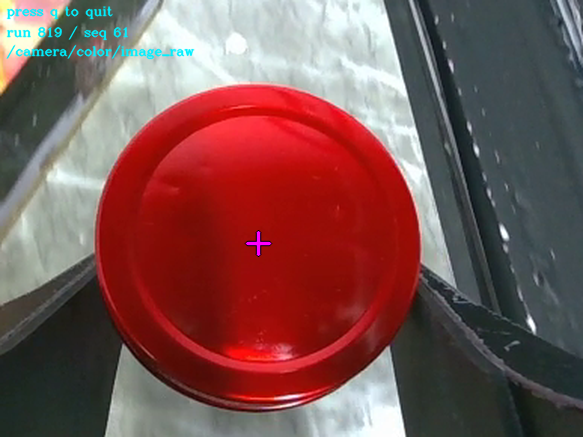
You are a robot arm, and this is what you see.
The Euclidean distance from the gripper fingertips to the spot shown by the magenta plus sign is 3.8 cm.
